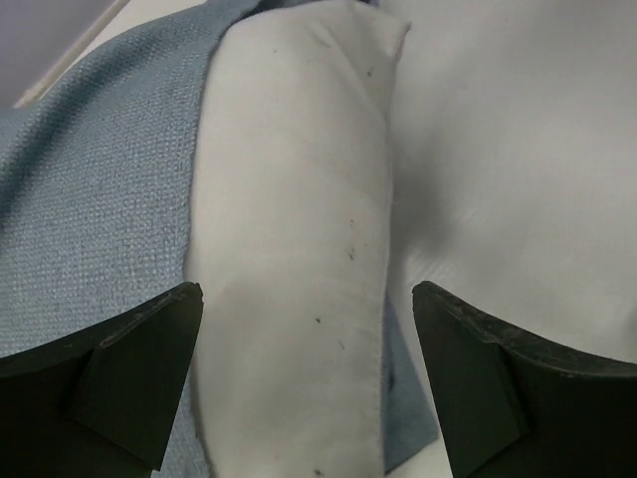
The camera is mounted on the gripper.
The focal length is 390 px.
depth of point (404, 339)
Depth: 325 mm.
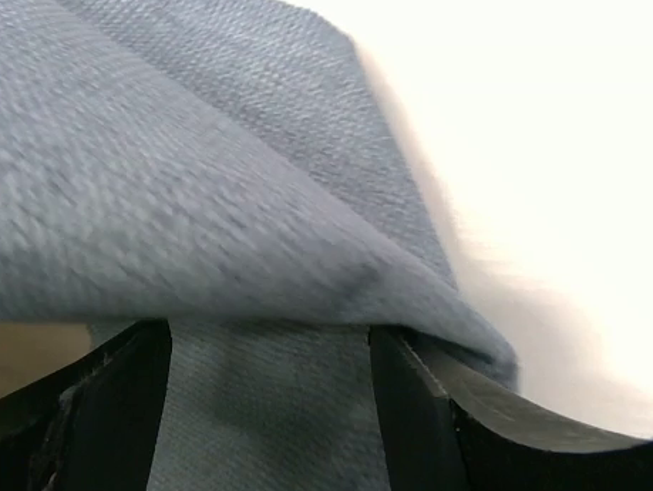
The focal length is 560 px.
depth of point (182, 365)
Depth: 160 mm.
